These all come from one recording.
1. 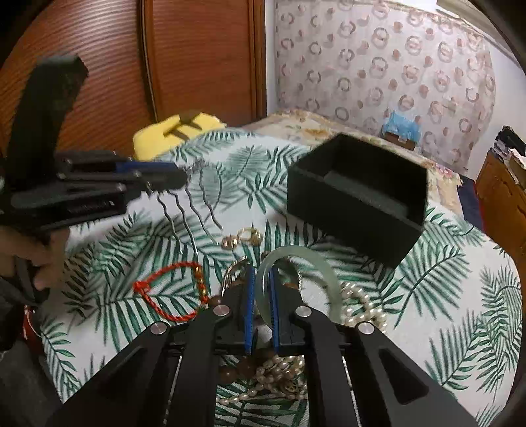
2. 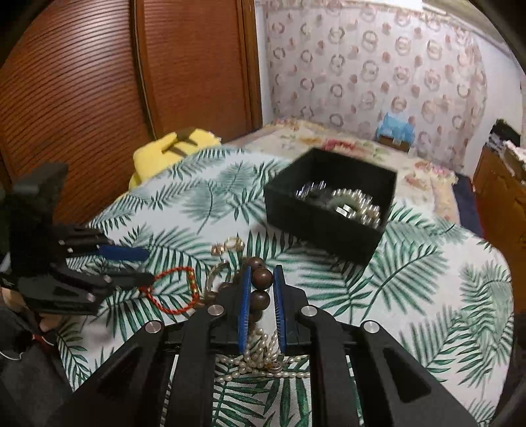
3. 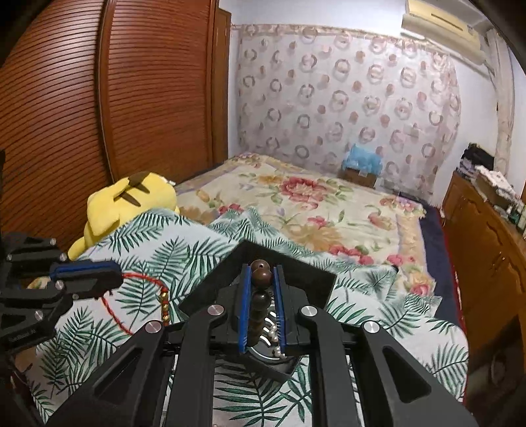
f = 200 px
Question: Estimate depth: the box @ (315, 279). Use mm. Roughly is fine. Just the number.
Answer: 226

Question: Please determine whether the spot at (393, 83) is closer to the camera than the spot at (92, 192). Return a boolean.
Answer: False

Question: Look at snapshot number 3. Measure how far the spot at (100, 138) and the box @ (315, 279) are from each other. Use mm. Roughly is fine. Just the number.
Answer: 949

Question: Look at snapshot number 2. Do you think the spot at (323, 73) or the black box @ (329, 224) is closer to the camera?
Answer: black box @ (329, 224)

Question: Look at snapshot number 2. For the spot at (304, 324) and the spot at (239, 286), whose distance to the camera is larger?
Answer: spot at (239, 286)

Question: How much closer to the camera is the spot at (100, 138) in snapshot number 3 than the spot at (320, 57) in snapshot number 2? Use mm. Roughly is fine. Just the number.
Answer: 831

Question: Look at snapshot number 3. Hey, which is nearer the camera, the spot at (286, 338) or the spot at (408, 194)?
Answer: spot at (286, 338)

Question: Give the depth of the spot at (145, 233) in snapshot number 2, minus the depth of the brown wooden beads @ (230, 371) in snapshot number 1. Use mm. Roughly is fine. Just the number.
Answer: 155

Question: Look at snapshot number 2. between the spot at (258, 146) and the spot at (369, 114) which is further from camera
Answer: spot at (369, 114)

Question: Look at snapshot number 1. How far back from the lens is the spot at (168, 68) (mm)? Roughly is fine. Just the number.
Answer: 623

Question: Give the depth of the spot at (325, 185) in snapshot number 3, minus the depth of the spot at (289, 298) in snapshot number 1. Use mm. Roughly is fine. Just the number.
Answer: 1078

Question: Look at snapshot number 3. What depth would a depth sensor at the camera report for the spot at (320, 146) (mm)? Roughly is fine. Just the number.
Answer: 1857

